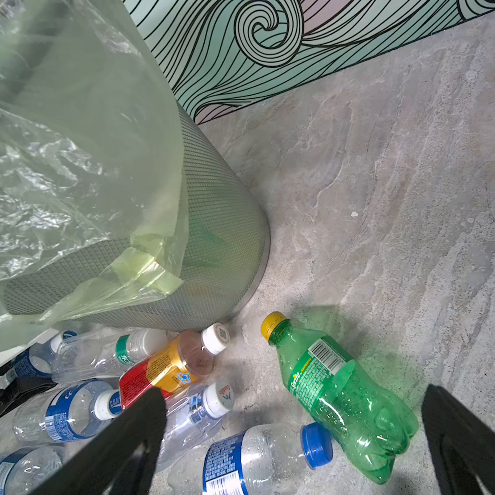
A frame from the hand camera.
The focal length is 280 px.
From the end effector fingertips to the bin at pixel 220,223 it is 0.211 m.
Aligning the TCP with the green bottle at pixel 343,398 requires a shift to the right.
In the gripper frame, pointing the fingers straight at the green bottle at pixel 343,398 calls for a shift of 0.045 m right and 0.121 m down.
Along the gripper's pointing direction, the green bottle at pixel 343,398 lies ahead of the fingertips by 0.091 m.
